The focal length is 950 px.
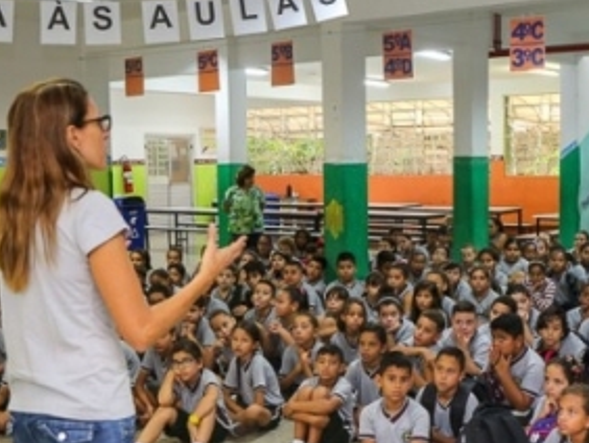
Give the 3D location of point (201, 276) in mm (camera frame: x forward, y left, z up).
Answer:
(2036, 196, -119)

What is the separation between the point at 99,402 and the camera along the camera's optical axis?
2.06 metres

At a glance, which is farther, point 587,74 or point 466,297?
point 587,74

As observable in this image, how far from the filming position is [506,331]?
5179 mm

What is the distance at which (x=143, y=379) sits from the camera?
5759 millimetres

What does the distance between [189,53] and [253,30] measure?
6.14 m

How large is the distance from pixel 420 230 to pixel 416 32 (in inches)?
167

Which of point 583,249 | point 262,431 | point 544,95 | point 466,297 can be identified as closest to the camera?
point 262,431

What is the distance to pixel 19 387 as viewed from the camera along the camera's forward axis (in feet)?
7.01

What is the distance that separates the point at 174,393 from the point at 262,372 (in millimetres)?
555

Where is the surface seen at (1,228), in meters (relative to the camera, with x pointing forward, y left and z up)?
(2.14, 0.64, -0.02)

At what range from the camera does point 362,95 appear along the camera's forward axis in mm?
9976

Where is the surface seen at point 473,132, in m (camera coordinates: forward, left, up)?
(11.30, -2.15, 1.06)

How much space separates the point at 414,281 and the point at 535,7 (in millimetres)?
2846

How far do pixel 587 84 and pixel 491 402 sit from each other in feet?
34.7

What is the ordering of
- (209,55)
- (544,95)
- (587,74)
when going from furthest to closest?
(544,95) → (587,74) → (209,55)

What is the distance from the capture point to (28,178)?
6.90 feet

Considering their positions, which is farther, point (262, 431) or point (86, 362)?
point (262, 431)

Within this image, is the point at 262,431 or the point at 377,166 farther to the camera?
the point at 377,166

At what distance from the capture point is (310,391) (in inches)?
204

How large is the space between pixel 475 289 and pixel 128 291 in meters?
5.47

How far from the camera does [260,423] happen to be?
18.1 ft

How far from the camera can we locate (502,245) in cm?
979
